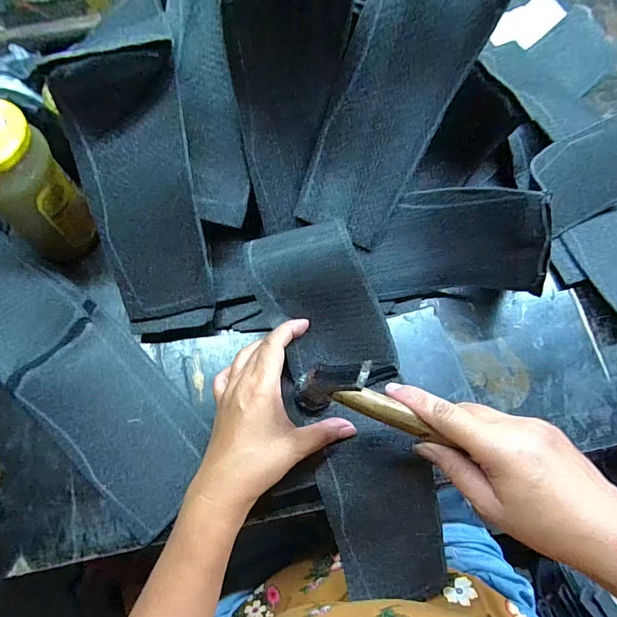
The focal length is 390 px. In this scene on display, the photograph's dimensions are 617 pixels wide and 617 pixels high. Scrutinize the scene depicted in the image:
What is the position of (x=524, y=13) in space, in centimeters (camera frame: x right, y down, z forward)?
(27.1, -36.4, 57.7)

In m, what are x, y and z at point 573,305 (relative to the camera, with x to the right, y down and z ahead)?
(0.268, 0.003, 0.421)

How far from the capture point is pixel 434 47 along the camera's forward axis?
347 millimetres

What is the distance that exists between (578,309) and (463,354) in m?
0.132

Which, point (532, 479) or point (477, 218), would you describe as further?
point (477, 218)

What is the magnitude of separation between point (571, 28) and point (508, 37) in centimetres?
7.0

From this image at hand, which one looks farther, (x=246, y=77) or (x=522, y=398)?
(x=522, y=398)

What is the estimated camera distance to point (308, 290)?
0.346 metres

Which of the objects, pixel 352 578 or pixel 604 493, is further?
pixel 352 578

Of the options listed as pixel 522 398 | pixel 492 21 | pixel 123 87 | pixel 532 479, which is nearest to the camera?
pixel 532 479

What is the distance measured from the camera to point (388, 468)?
0.317 meters

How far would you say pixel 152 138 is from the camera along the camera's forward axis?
33.0cm

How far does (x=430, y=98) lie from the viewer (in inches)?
14.32

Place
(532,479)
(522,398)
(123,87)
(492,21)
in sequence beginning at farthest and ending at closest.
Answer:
(522,398) → (492,21) → (123,87) → (532,479)

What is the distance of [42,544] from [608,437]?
0.518 metres

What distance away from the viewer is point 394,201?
1.268 ft

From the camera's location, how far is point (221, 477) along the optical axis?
27.2 cm

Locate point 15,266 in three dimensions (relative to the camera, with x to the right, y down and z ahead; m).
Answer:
(-0.302, -0.039, 0.400)

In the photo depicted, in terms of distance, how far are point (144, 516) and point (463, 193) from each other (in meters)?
0.399

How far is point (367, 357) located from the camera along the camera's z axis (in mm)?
347

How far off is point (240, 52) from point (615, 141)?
1.179 feet

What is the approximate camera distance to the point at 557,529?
0.736 ft

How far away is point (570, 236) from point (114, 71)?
0.445 meters
